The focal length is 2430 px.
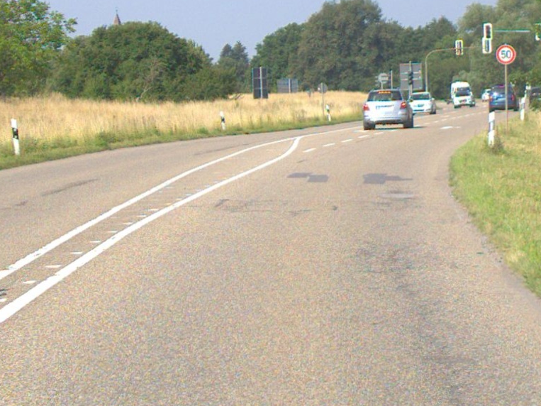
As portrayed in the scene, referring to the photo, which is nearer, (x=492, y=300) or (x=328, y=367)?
(x=328, y=367)

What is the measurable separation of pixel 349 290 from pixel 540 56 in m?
56.5

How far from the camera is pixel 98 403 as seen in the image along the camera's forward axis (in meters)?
12.6

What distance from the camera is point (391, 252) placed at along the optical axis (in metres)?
25.3

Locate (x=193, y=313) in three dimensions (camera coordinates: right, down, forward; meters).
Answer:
(-0.56, 0.80, 17.79)

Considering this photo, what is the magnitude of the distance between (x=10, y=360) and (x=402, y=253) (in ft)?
36.3

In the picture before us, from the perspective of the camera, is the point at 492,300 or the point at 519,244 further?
the point at 519,244

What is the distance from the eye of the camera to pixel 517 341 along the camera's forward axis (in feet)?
53.4

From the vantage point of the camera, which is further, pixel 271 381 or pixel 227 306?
pixel 227 306

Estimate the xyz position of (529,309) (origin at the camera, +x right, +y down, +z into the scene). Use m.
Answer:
(2.00, 0.82, 18.85)

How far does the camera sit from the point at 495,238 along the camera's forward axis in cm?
2752

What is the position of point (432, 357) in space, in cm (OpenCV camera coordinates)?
(101, 96, 1522)

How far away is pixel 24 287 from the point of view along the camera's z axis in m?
19.7

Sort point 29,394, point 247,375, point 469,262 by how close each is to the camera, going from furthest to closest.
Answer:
point 469,262, point 247,375, point 29,394

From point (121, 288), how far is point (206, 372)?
18.6 ft

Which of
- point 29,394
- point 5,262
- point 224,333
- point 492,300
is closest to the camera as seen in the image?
point 29,394

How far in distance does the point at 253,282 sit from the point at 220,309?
2.77 meters

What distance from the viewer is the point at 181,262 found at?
75.7 feet

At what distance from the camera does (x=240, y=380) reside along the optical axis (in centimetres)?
1380

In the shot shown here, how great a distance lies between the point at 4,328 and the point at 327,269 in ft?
21.3

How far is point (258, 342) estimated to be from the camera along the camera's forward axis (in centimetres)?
1578

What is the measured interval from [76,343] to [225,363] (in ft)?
4.49

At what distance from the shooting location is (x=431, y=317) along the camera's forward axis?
18.2 metres
